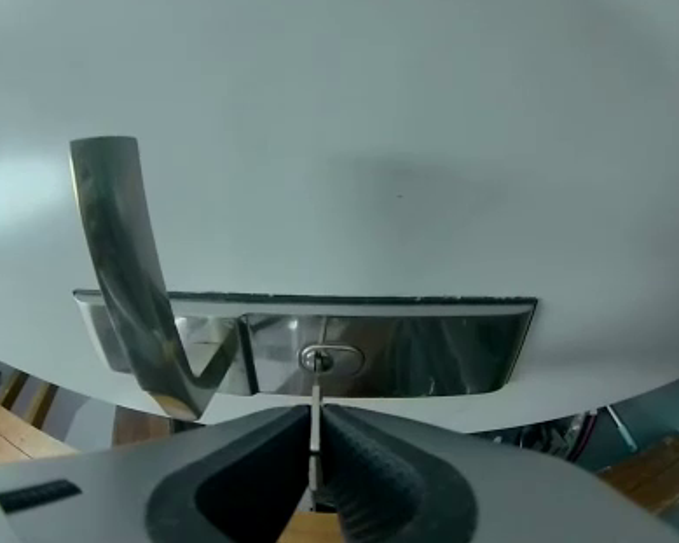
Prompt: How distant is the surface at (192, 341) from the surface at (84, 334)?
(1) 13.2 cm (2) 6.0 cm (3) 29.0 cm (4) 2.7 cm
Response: 1

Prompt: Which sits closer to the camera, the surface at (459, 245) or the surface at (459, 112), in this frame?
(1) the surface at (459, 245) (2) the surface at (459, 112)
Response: 2

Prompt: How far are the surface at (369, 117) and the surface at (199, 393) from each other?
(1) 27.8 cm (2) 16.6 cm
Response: 2

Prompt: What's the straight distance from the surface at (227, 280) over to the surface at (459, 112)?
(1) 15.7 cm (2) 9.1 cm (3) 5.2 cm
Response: 1

